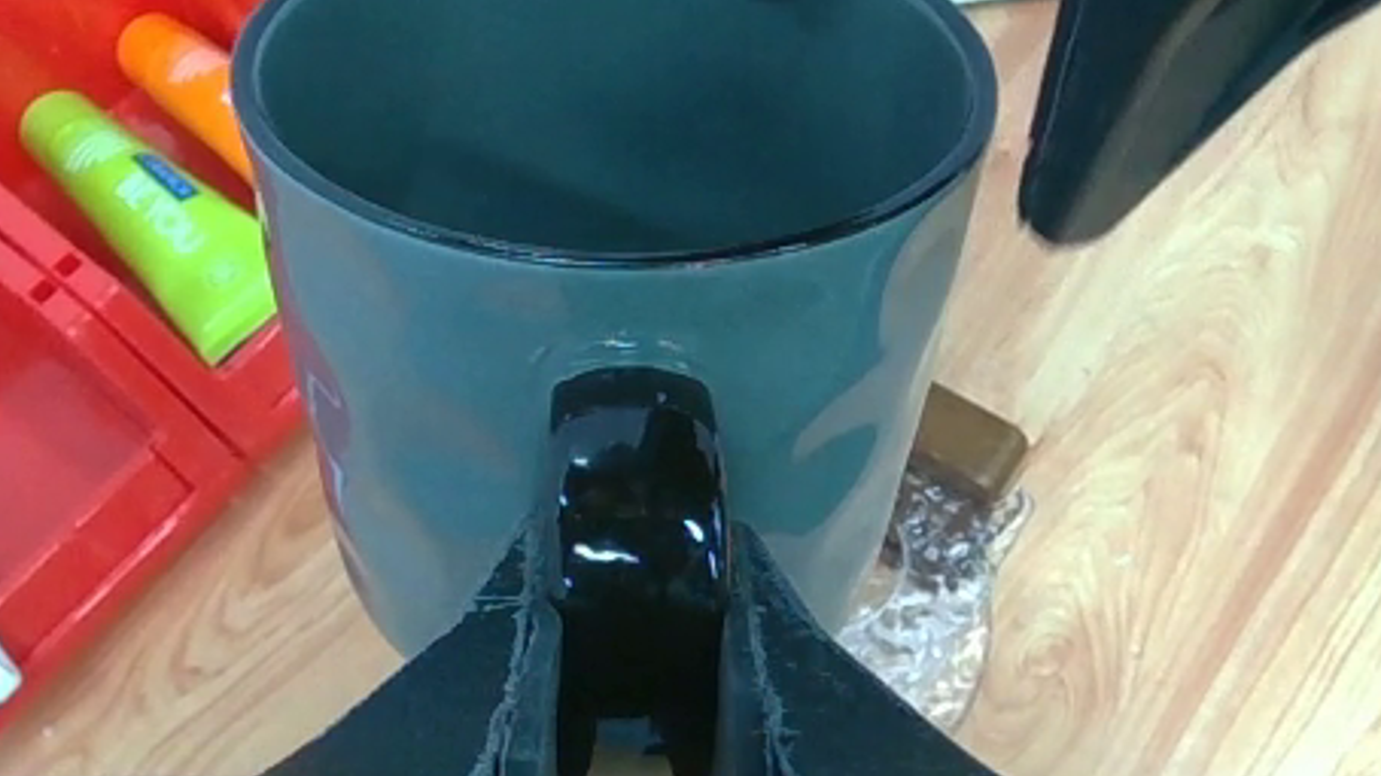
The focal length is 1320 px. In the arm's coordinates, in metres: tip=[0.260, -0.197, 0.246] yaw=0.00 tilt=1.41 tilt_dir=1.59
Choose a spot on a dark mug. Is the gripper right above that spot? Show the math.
Dark mug: pixel (615, 168)
Going straight down, the gripper lands at: (641, 546)
Offset right in the picture: about -0.007 m
Offset up in the picture: about 0.075 m
Picture right, in the arm's axes = (cos(yaw), sin(yaw)) = (cos(0.00), sin(0.00)) = (1.000, 0.000)
Picture up, in the arm's axes = (-sin(yaw), cos(yaw)) = (0.000, 1.000)
Move = offset right * picture right + offset up * picture up = -0.007 * (1.000, 0.000) + 0.075 * (0.000, 1.000) = (-0.007, 0.075) m
Goal = tip + move = (0.260, -0.197) + (-0.007, 0.075) = (0.253, -0.122) m
Length of the move = sqrt((-0.007)^2 + 0.075^2) = 0.075 m
Lined up (within 0.02 m)? 0.075 >= 0.02, so no
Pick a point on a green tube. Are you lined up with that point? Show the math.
Green tube: pixel (187, 241)
Going straight down, the gripper lands at: (641, 546)
Offset right in the picture: about -0.167 m
Offset up in the picture: about 0.186 m
Picture right, in the arm's axes = (cos(yaw), sin(yaw)) = (cos(0.00), sin(0.00)) = (1.000, 0.000)
Picture up, in the arm's axes = (-sin(yaw), cos(yaw)) = (0.000, 1.000)
Move = offset right * picture right + offset up * picture up = -0.167 * (1.000, 0.000) + 0.186 * (0.000, 1.000) = (-0.167, 0.186) m
Goal = tip + move = (0.260, -0.197) + (-0.167, 0.186) = (0.093, -0.011) m
Length of the move = sqrt((-0.167)^2 + 0.186^2) = 0.250 m
Lined up (within 0.02 m)? 0.250 >= 0.02, so no
